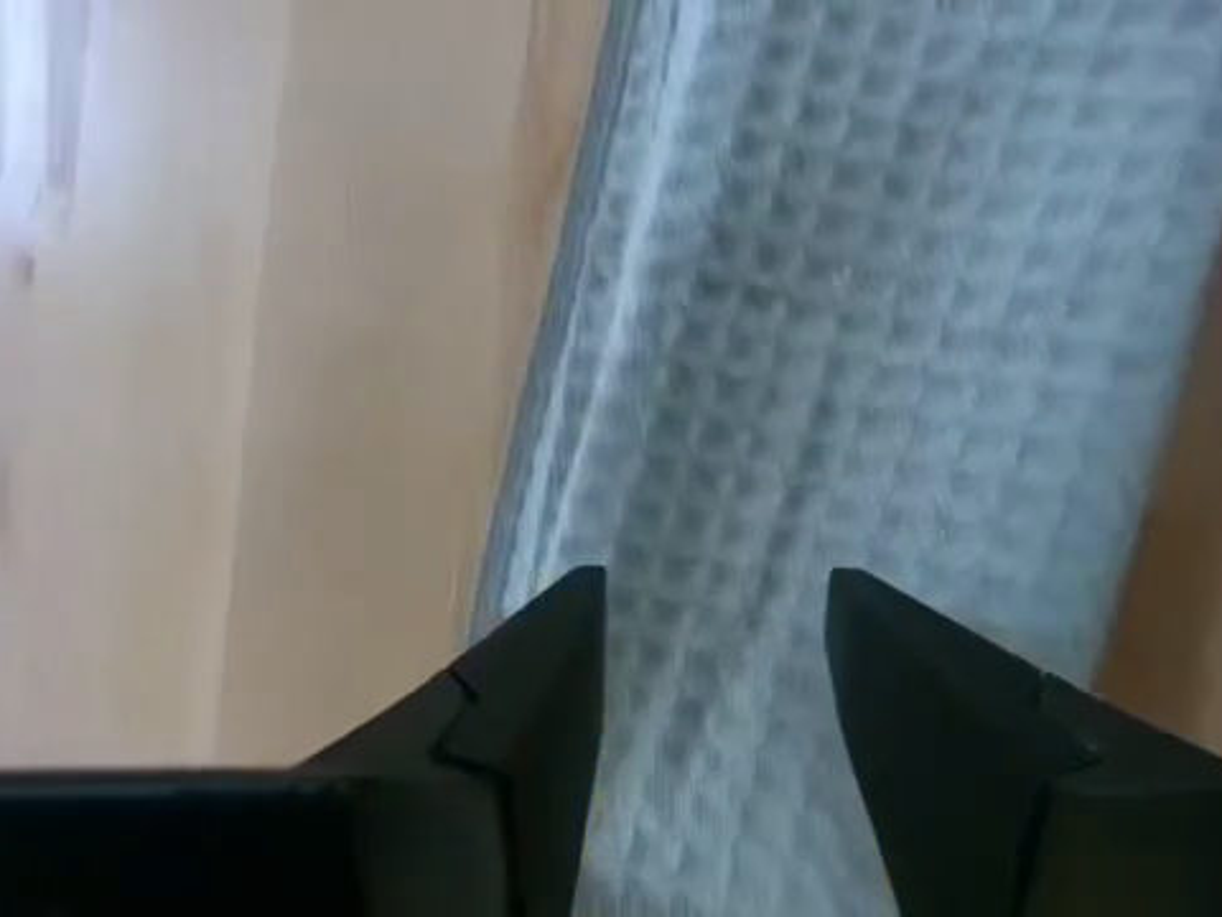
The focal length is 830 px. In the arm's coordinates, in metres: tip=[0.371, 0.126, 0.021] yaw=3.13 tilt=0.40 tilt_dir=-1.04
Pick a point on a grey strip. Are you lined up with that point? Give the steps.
Grey strip: at (716, 663)
Going straight down, the gripper lands at: (747, 586)
Error right in the image ≈ -0.005 m
Error up in the image ≈ -0.012 m
Image right, in the arm's axes = (cos(yaw), sin(yaw)) = (cos(3.13), sin(3.13)) = (-1.000, 0.012)
Image up, in the arm's axes = (-sin(yaw), cos(yaw)) = (-0.012, -1.000)
Move = error right * image right + error up * image up = -0.005 * (-1.000, 0.012) + (-0.012) * (-0.012, -1.000) = (0.005, 0.012) m
Goal = tip + move = (0.371, 0.126) + (0.005, 0.012) = (0.376, 0.138) m
Length of the move = sqrt(0.005^2 + 0.012^2) = 0.013 m
Lined up (within 0.02 m)? 0.013 < 0.02, so yes
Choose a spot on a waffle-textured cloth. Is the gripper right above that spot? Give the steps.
Waffle-textured cloth: at (851, 360)
Going straight down, the gripper lands at: (747, 586)
Error right in the image ≈ 0.016 m
Error up in the image ≈ 0.035 m
Image right, in the arm's axes = (cos(yaw), sin(yaw)) = (cos(3.13), sin(3.13)) = (-1.000, 0.012)
Image up, in the arm's axes = (-sin(yaw), cos(yaw)) = (-0.012, -1.000)
Move = error right * image right + error up * image up = 0.016 * (-1.000, 0.012) + 0.035 * (-0.012, -1.000) = (-0.016, -0.035) m
Goal = tip + move = (0.371, 0.126) + (-0.016, -0.035) = (0.355, 0.091) m
Length of the move = sqrt((-0.016)^2 + (-0.035)^2) = 0.038 m
Lined up (within 0.02 m)? 0.038 >= 0.02, so no
